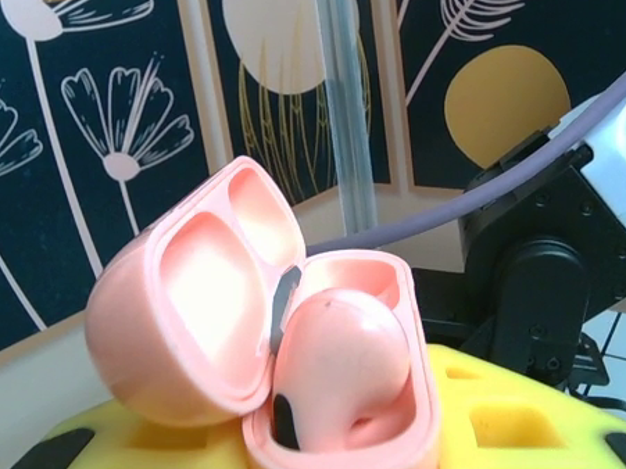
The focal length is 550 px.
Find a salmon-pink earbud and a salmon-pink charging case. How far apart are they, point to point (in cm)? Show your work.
Salmon-pink earbud: pixel (342, 358), depth ~ 6.3 cm
Salmon-pink charging case: pixel (179, 312), depth ~ 6.2 cm
Offset across the image ~ 1.9 cm
Depth offset = 6.3 - 6.2 = 0.1 cm
Straight-line distance = sqrt(offset across the image**2 + depth offset**2) = sqrt(1.9**2 + 0.1**2) = 1.9 cm
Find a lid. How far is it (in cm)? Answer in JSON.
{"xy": [220, 254], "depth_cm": 7.5}
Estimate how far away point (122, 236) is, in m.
0.600
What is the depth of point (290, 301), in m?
0.083
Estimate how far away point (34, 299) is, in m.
0.530
